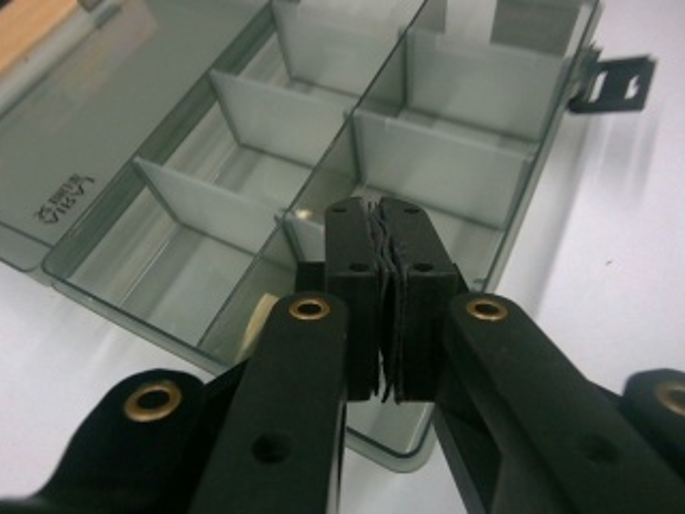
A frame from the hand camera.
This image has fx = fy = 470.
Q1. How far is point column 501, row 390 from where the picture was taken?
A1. Point column 501, row 390 has a depth from the camera of 0.057 meters.

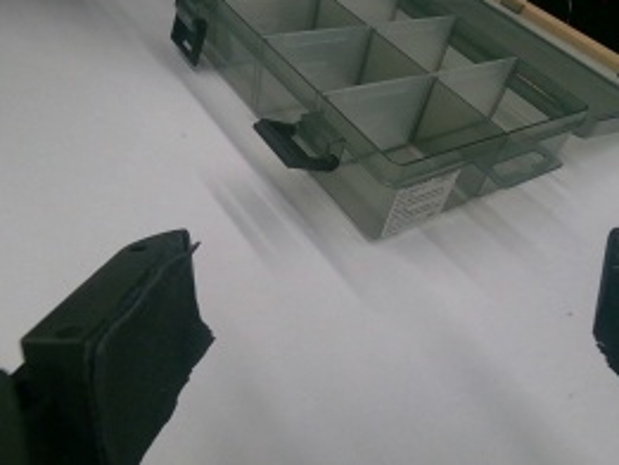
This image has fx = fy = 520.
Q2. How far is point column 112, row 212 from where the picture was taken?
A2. Point column 112, row 212 has a depth from the camera of 0.201 meters.

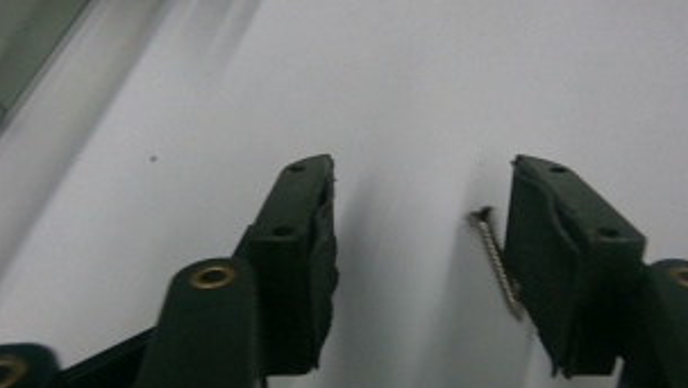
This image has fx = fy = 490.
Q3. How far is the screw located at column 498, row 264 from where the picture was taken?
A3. The screw located at column 498, row 264 has a depth from the camera of 0.104 meters.

